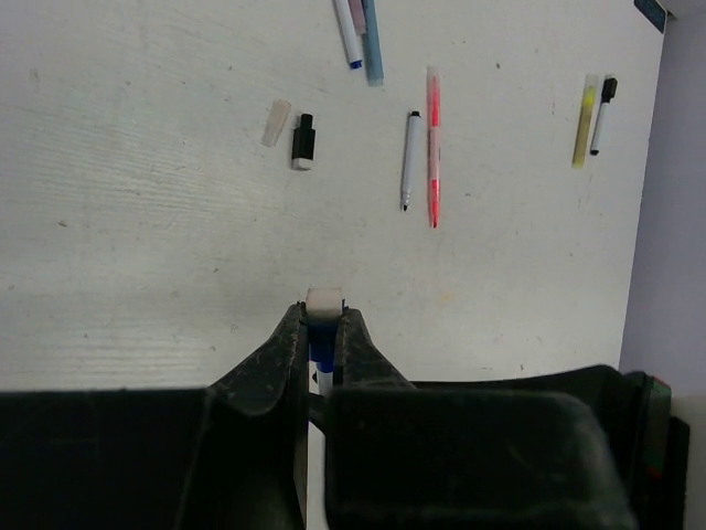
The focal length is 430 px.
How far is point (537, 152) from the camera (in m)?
0.50
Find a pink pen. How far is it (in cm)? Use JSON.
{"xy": [432, 144], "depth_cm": 40.1}
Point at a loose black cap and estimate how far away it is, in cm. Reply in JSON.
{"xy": [303, 141], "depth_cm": 31.9}
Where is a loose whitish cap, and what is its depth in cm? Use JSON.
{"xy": [276, 122], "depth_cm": 31.6}
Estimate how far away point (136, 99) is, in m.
0.26
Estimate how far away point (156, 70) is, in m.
0.27
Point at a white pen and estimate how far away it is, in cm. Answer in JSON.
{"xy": [412, 155], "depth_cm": 38.6}
